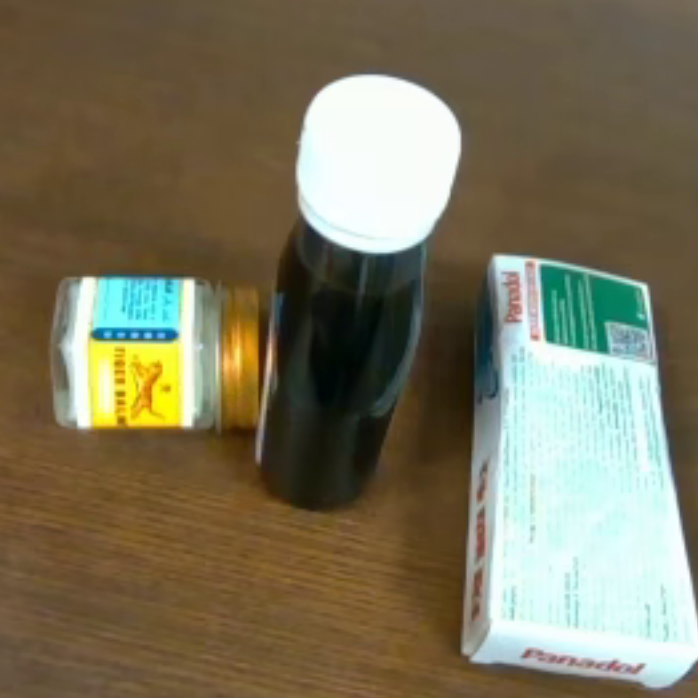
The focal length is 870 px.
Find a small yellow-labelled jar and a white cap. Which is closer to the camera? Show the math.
Small yellow-labelled jar: at (153, 334), depth ≈ 21.2 cm
White cap: at (379, 145), depth ≈ 16.0 cm
Compare the depths: 16.0 < 21.2
Closer: white cap
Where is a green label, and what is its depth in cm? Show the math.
Pixel: (592, 305)
Edge pixels: (543, 302), (652, 325)
Apparent size = √((652 − 543)² + (325 − 302)²) = 111 px
Real size ≈ 3.4 cm
Distance = focal length × real size / apparent size = 870 × 3.4 / 111 = 26.6 cm
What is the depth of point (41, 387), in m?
0.243
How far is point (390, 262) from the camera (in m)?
0.169
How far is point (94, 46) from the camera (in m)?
0.342
